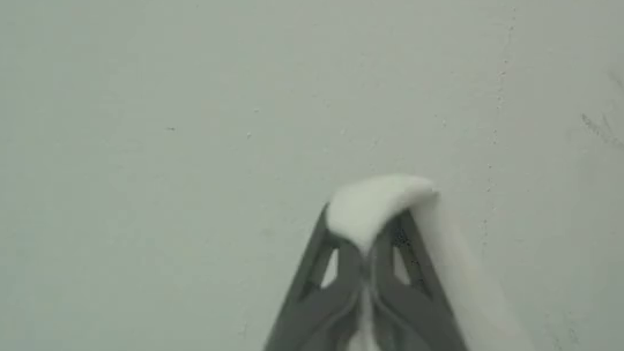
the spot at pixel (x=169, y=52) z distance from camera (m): 0.207
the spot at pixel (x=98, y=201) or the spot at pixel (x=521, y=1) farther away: spot at pixel (x=521, y=1)
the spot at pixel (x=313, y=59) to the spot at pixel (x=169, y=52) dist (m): 0.052
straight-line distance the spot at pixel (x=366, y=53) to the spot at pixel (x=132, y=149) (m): 0.094
